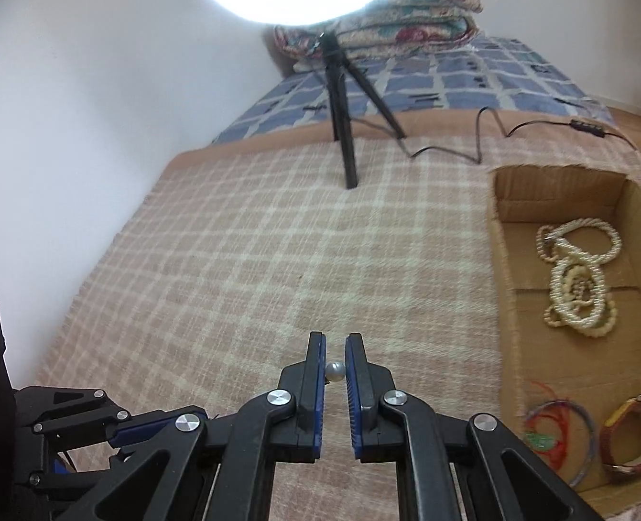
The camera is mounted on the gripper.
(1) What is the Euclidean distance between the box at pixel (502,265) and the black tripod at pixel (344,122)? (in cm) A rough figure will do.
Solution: 26 cm
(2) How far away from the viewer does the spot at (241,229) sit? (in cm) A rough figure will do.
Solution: 37 cm
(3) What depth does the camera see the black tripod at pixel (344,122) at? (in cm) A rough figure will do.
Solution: 34 cm
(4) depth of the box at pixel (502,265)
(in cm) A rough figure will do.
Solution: 16 cm
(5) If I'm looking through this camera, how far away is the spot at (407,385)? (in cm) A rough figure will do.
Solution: 19 cm
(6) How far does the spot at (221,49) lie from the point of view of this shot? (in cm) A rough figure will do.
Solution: 72 cm
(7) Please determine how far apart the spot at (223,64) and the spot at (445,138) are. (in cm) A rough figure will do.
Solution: 75 cm
